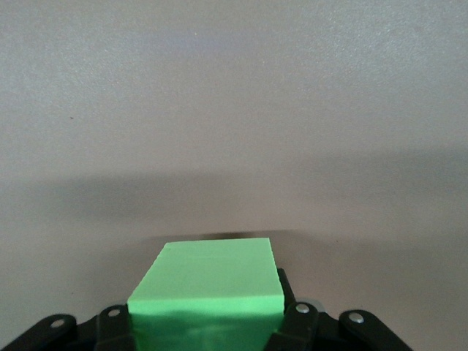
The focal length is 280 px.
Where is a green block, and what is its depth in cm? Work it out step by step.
Pixel: (208, 295)
Opposite edges: (131, 294), (283, 294)
Span in the image = 283 - 131 = 152 px
Real span ≈ 5.9 cm
Distance = focal length · real span / span in the image = 280 · 5.9 / 152 = 10.9 cm
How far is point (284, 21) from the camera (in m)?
0.163
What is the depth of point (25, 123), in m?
0.187
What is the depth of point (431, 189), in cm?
17.7
